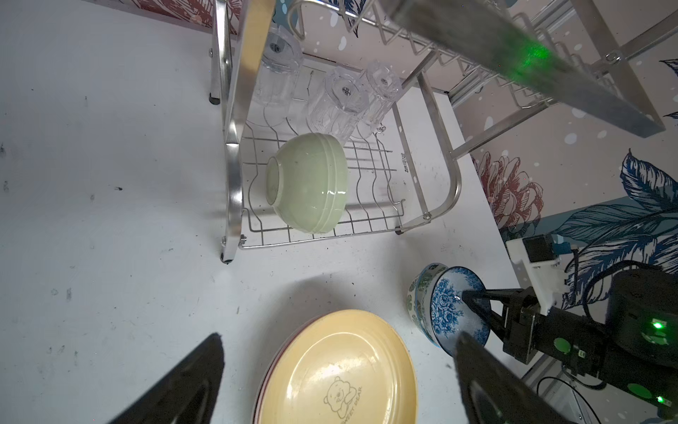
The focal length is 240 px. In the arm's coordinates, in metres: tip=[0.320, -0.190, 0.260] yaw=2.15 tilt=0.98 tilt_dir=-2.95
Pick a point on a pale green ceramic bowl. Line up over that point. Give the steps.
Pale green ceramic bowl: pixel (308, 184)
Going straight down, the gripper lands at: (237, 327)
Offset right in the picture ≈ 0.027 m
Offset up in the picture ≈ 0.124 m
Picture right, in the arm's axes = (cos(yaw), sin(yaw)) = (cos(2.15), sin(2.15)) = (-0.547, 0.837)
Picture up, in the arm's axes = (-sin(yaw), cos(yaw)) = (-0.837, -0.547)
Move = offset right × picture right + offset up × picture up = 0.027 × (-0.547, 0.837) + 0.124 × (-0.837, -0.547) = (-0.119, -0.045) m
Target = tip + move = (0.320, -0.190) + (-0.119, -0.045) = (0.201, -0.235) m
Length of the move = √((-0.119)² + (-0.045)²) = 0.127 m
Lined up before moving (within 0.02 m)? 0.127 ≥ 0.02, so no
